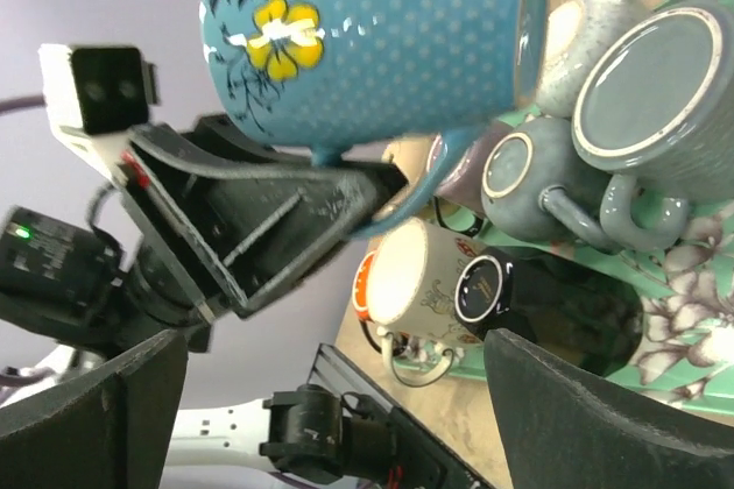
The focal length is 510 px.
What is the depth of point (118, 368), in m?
0.110
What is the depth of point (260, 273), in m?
0.233
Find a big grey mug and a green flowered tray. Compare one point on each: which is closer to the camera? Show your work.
Big grey mug: pixel (692, 107), depth ≈ 26.3 cm
Green flowered tray: pixel (731, 355), depth ≈ 29.3 cm
Depths: 26.3 < 29.3
Answer: big grey mug
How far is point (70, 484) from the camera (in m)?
0.086
